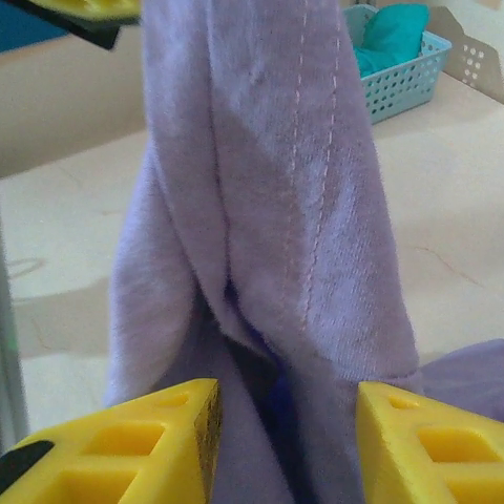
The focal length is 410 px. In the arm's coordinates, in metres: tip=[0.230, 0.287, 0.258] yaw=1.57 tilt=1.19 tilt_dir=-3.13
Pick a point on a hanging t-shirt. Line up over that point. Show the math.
Hanging t-shirt: pixel (286, 189)
Spot straight below the gripper: (291, 426)
Error right in the picture ≈ 0.001 m
Error up in the picture ≈ 0.029 m
Picture right, in the arm's axes = (cos(yaw), sin(yaw)) = (cos(1.57), sin(1.57)) = (0.001, 1.000)
Picture up, in the arm's axes = (-sin(yaw), cos(yaw)) = (-1.000, 0.001)
Move = error right × picture right + error up × picture up = 0.001 × (0.001, 1.000) + 0.029 × (-1.000, 0.001) = (-0.029, 0.001) m
New position = tip + move = (0.230, 0.287) + (-0.029, 0.001) = (0.201, 0.288) m
Length of the move = √((-0.029)² + 0.001²) = 0.029 m
Lined up already (within 0.02 m)? 0.029 ≥ 0.02, so no
